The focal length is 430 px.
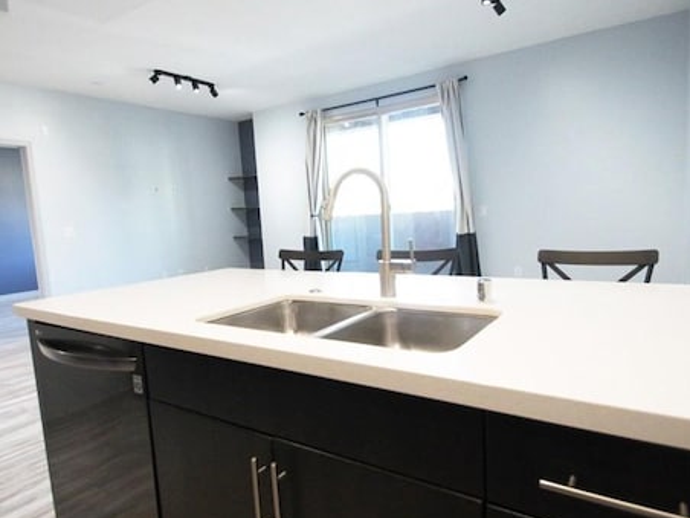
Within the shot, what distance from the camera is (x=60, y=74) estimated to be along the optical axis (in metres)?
4.17

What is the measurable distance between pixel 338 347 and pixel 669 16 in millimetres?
4234

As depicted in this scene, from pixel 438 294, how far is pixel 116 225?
4949 mm

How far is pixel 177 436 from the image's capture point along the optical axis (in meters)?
1.15

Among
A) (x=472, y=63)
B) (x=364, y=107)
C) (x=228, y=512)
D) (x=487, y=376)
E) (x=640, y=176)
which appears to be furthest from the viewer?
(x=364, y=107)

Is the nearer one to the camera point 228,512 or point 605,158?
point 228,512

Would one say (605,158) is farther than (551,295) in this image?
Yes

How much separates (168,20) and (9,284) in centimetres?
611

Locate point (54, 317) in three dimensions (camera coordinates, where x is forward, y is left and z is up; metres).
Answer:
(1.42, 0.94, -0.19)

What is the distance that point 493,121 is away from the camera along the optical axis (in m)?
4.26

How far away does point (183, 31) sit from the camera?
3352 millimetres

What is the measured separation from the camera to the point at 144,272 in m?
5.58

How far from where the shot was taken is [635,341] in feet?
2.60

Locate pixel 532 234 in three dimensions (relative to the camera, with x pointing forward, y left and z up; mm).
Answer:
(4188, -1830, 241)

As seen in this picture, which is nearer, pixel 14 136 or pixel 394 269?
pixel 394 269

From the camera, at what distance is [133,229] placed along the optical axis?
17.9 ft

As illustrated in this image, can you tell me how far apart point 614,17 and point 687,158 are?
1276mm

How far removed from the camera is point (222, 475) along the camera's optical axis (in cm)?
106

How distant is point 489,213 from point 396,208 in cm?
108

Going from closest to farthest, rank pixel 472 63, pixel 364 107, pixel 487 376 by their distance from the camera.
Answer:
pixel 487 376 → pixel 472 63 → pixel 364 107

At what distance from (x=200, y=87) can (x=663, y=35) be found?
177 inches

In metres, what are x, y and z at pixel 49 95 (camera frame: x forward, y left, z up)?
(4.66, 3.14, 1.74)

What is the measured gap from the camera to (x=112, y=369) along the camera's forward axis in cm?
123
